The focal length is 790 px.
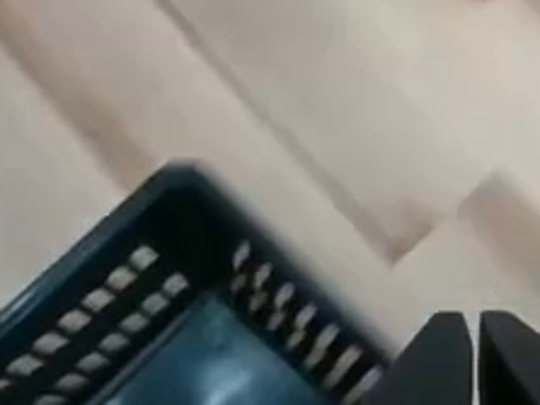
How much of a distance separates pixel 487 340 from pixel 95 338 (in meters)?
0.126

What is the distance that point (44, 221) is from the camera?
24.4 centimetres

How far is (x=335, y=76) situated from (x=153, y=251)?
0.294 ft

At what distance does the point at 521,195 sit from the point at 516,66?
4.3 centimetres

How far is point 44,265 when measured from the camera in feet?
0.790

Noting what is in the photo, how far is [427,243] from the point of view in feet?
0.762

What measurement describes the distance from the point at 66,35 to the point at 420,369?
20.4 cm

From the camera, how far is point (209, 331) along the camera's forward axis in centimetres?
22.9

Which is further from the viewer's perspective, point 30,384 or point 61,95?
point 61,95

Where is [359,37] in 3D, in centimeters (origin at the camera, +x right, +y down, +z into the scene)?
(2.9, -5.2, 25.1)

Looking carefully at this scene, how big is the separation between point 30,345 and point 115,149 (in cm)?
8.3

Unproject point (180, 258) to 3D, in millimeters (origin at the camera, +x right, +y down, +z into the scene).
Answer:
(-21, 14, 199)

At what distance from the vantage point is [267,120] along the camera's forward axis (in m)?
0.247

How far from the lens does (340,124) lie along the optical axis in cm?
24.4

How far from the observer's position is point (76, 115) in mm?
252

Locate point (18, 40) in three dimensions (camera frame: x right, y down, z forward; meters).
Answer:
(-0.075, -0.049, 0.260)

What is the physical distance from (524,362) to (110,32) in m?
0.204

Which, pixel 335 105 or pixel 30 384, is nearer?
pixel 30 384

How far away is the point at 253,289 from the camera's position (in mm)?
201

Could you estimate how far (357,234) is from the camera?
235 millimetres
